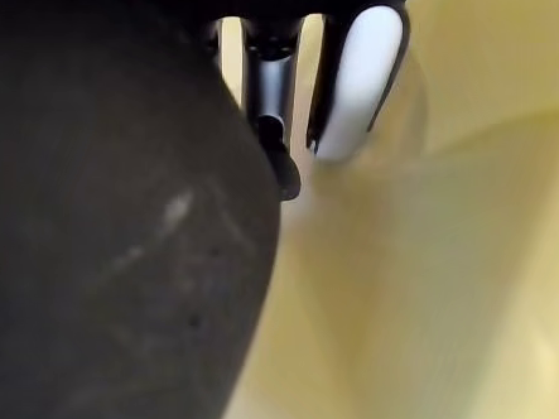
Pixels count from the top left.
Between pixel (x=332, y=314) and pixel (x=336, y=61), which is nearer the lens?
Of pixel (x=336, y=61) and pixel (x=332, y=314), the lower depth value goes to pixel (x=336, y=61).
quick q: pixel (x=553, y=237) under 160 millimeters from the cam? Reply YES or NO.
YES
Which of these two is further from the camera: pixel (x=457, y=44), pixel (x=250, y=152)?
Comparing pixel (x=250, y=152) and pixel (x=457, y=44), the more distant object is pixel (x=457, y=44).
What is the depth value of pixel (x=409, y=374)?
The scene depth at pixel (x=409, y=374) is 116 millimeters.
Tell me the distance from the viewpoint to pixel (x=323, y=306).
From where the picture was taken, pixel (x=323, y=306) is about 130 millimeters away.
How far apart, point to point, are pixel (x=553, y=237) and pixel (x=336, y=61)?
Taking depth into account, pixel (x=553, y=237) and pixel (x=336, y=61) are 74 millimeters apart.
